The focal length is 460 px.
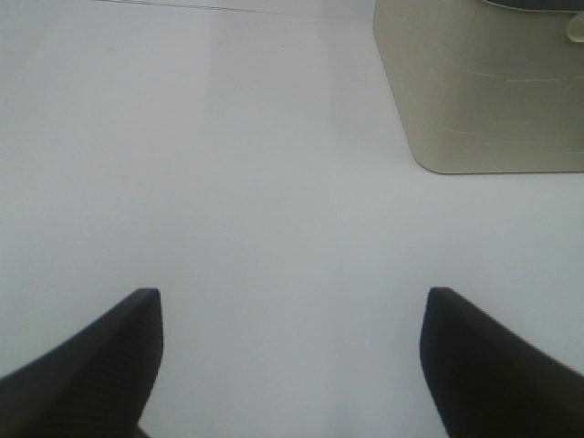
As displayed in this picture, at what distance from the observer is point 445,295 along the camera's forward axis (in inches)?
4.39

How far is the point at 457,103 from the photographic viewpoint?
0.402m

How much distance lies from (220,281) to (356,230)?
0.428 ft

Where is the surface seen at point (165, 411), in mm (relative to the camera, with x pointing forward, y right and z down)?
(314, -86, 142)

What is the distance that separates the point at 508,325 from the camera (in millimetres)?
363

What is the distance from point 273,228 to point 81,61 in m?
0.358

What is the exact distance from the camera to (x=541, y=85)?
38.1cm

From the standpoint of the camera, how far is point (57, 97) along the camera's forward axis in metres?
0.529

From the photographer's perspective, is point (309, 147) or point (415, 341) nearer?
point (415, 341)

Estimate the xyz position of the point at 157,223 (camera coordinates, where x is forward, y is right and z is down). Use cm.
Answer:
(41.5, -12.2, 1.8)

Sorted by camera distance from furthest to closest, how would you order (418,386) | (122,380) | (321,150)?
(321,150)
(418,386)
(122,380)

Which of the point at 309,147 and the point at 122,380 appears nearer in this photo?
the point at 122,380

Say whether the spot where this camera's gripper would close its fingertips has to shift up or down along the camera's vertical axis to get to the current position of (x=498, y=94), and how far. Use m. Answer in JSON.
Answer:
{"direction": "up", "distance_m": 0.123}

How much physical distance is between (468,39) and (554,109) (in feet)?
0.363

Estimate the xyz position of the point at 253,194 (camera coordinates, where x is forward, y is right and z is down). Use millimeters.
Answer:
(440, -38, -8)

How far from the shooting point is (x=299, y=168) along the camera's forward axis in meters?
0.466

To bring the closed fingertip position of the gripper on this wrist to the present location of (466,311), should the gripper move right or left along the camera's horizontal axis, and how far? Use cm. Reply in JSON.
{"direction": "right", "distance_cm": 3.9}

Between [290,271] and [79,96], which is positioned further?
[79,96]

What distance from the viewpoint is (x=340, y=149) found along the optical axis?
48.6 centimetres

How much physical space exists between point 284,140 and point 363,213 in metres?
0.125

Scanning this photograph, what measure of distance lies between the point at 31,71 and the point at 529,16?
1.768 ft

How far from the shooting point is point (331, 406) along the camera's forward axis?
32.0 cm

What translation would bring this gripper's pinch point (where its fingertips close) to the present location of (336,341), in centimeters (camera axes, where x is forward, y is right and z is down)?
(22.8, 3.3, 7.4)

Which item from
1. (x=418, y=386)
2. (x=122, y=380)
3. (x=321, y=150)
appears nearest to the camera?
(x=122, y=380)

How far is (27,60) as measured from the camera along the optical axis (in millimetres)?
574

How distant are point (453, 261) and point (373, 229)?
7.4cm

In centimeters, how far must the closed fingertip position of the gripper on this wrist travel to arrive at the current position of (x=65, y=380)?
5.9
